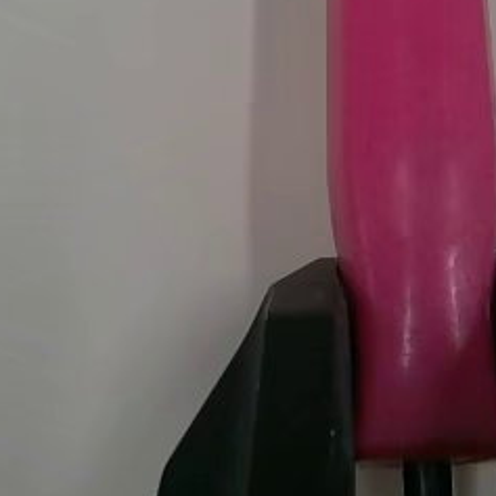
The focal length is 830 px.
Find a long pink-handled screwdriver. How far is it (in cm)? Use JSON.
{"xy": [415, 172], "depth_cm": 8.9}
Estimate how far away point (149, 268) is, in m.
0.106
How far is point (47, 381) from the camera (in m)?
0.100
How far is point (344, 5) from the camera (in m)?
0.100
